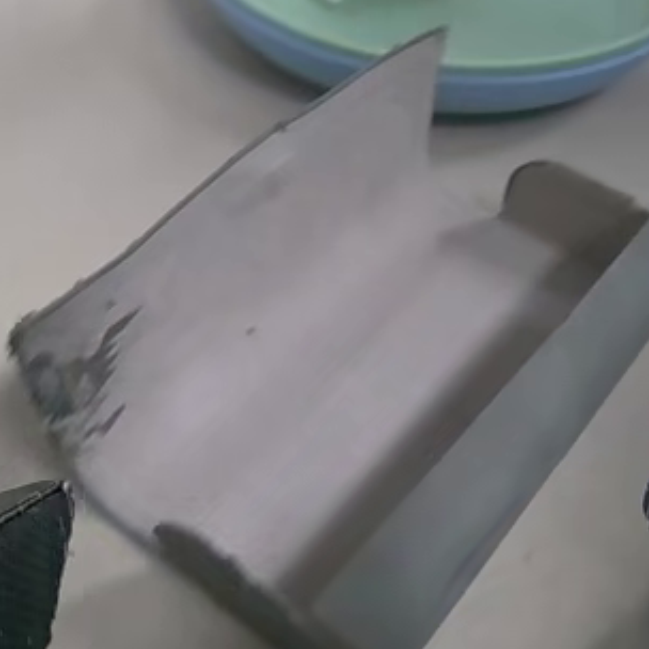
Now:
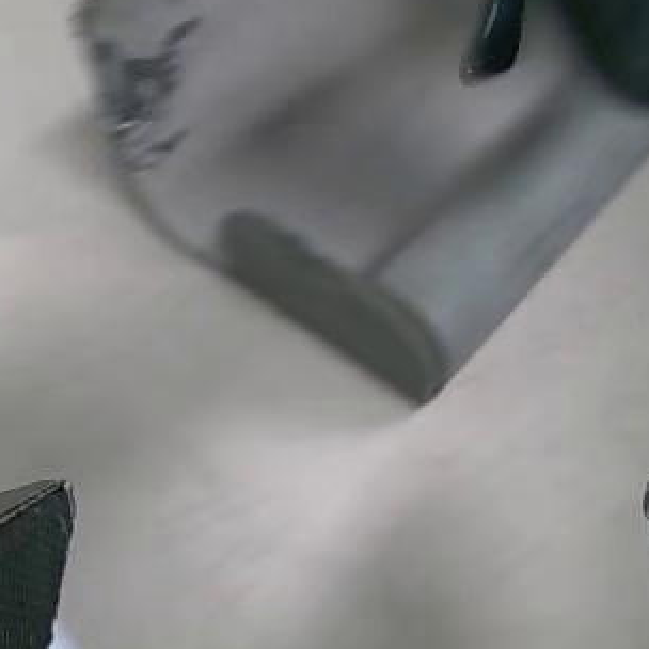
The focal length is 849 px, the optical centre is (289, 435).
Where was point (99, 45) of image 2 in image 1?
[35, 361]
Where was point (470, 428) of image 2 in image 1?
out of view
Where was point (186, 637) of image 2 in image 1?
out of view
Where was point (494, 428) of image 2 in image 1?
out of view
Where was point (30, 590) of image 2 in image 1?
on the gripper
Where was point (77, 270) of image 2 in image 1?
hidden
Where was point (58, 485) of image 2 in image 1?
on the gripper
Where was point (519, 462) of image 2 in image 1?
out of view
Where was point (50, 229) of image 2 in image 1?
out of view
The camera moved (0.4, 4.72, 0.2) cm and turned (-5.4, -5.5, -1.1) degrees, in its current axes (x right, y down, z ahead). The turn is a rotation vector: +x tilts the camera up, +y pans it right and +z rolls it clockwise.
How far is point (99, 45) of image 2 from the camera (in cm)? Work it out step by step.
Same point in image 1: (35, 361)
Lens distortion: small
Corrected for the turn = (35, 361) rotated by (5.4, 5.5, 1.1) degrees = (121, 278)
Shift in y = 278 - 45 = 233 px
Pixels from centre = 278 - 435 = -157 px
Depth = (focal length · move down - pixels from centre · move ahead) / shift = (849 · 4.72 - (-157) · 0.2) / 233 = (4007.28 - (-31.4)) / 233 = 4038.68 / 233 = 17.3 cm
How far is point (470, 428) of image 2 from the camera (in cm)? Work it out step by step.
Same point in image 1: out of view, so can't triangulate
Estimated depth ≈ 17.5 cm
